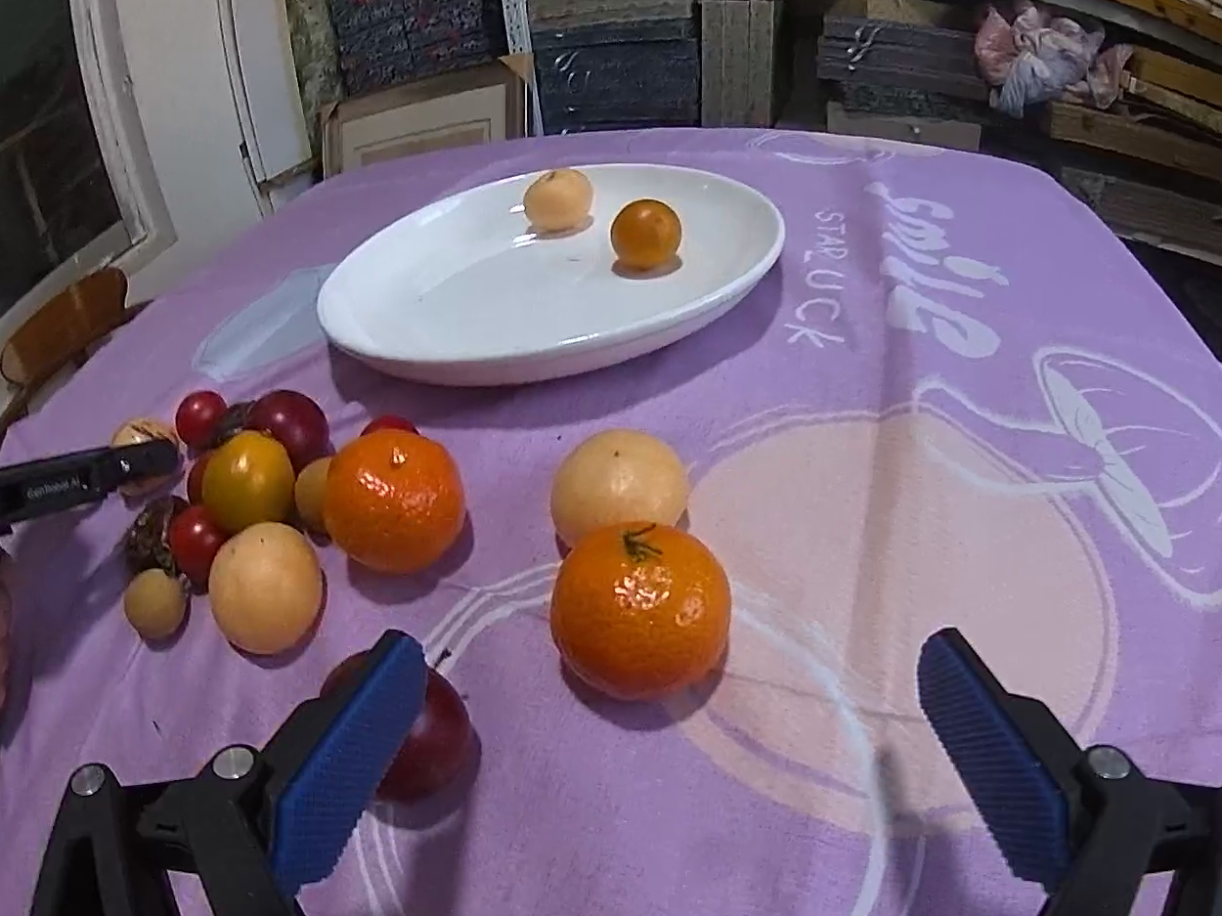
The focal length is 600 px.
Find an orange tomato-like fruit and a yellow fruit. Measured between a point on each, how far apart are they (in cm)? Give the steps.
Orange tomato-like fruit: pixel (643, 603), depth: about 13.6 cm
Yellow fruit: pixel (622, 475), depth: about 17.7 cm
Difference across the image: about 3.0 cm
Depth difference = 17.7 - 13.6 = 4.1 cm
Distance = sqrt(difference across the image^2 + depth difference^2) = sqrt(3.0^2 + 4.1^2) = 5.1 cm
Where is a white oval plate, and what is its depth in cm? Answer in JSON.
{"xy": [454, 294], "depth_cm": 32.3}
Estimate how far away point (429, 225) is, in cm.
36.4
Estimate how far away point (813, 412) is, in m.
0.235
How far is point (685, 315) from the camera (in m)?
0.230
